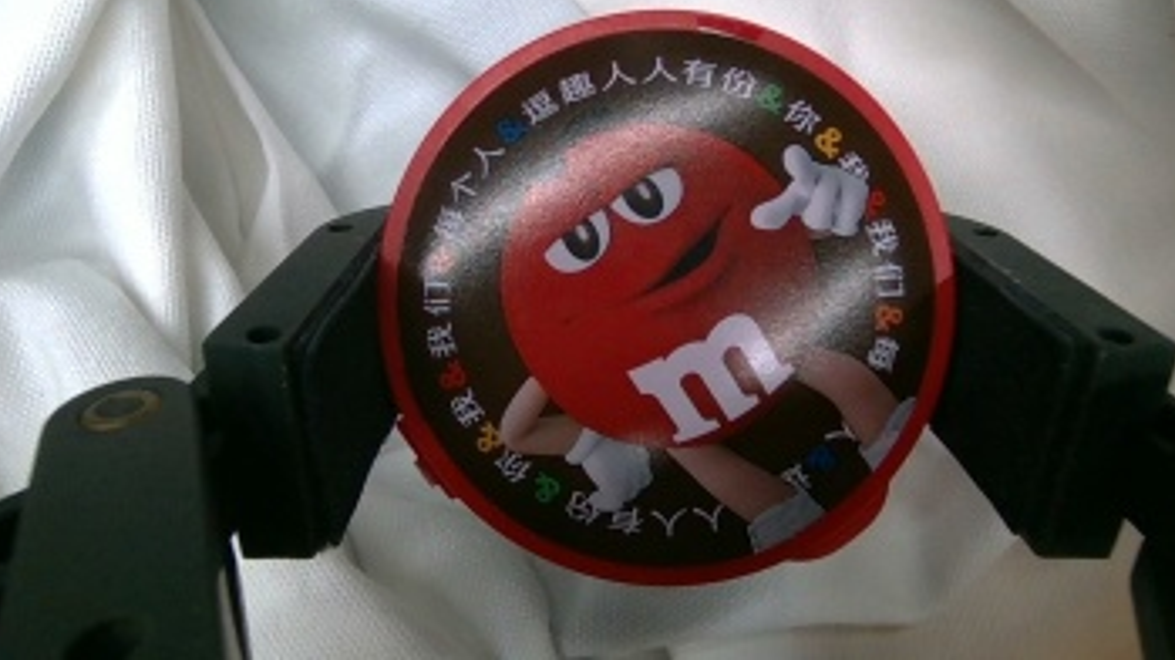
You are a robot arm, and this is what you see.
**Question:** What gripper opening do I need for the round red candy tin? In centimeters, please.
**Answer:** 5.8cm

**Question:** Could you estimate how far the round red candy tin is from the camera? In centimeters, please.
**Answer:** 7.3cm

